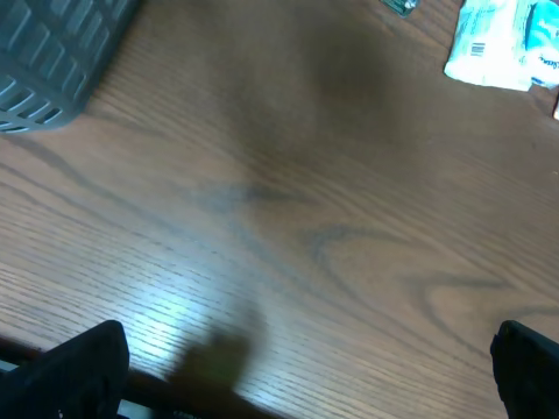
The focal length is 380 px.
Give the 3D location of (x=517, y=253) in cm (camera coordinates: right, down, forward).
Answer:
(24.0, 4.4, 36.2)

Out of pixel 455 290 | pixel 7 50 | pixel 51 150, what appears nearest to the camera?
pixel 7 50

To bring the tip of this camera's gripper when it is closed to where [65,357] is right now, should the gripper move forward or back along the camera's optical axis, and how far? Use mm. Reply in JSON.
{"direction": "back", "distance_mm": 19}

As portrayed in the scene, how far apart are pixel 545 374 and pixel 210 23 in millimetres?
356

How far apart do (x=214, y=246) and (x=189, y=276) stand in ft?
0.109

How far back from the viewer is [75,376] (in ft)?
0.258

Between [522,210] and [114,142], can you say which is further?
[522,210]

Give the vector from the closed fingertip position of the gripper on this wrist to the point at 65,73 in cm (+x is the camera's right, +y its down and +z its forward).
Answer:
(-14.3, -12.1, 15.7)

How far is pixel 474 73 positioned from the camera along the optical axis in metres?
0.349

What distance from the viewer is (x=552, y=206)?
36.8cm

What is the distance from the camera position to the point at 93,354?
0.085 m

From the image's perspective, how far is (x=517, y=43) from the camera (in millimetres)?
339

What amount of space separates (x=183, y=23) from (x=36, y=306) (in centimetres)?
26.8

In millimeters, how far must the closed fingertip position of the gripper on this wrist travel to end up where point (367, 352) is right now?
276

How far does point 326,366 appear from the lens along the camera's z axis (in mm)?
337

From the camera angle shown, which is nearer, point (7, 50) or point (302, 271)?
point (7, 50)

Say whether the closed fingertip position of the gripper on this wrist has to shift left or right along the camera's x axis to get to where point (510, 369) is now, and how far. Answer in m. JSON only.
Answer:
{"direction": "right", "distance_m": 0.048}

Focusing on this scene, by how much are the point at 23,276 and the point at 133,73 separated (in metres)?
0.189

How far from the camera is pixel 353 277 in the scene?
344mm

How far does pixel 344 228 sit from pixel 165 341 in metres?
0.182

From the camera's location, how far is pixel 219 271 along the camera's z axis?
1.091 ft

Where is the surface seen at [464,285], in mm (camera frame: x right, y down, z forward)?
(180, 74, 354)

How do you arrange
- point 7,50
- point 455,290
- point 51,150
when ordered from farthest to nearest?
point 455,290
point 51,150
point 7,50

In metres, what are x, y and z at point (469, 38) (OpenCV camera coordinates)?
(0.182, -0.163, 0.346)

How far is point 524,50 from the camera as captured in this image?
0.341 meters

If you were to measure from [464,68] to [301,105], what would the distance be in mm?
161

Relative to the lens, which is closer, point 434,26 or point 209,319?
point 209,319
